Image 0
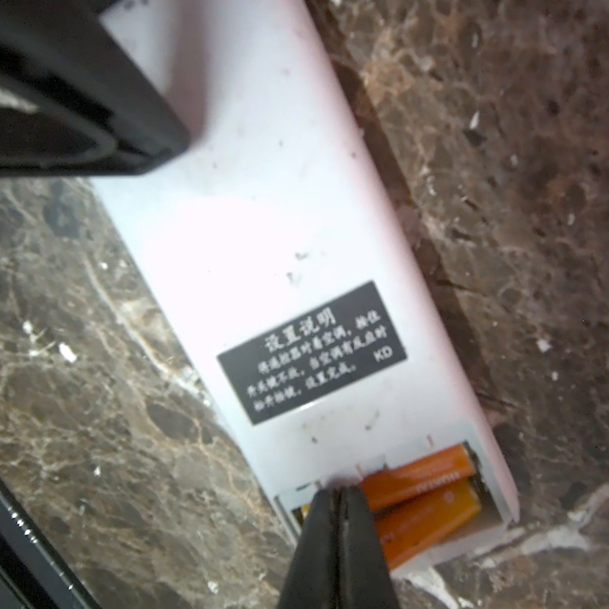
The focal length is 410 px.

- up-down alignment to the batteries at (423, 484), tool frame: 0.009 m up
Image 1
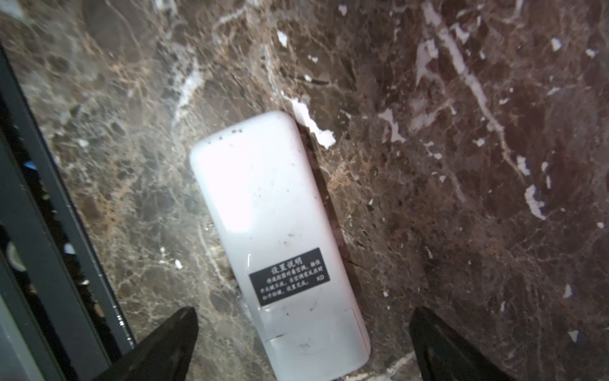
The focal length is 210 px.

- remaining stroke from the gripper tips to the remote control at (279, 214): 0.026 m
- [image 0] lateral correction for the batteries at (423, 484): right
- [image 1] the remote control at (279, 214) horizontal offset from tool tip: 0.009 m left
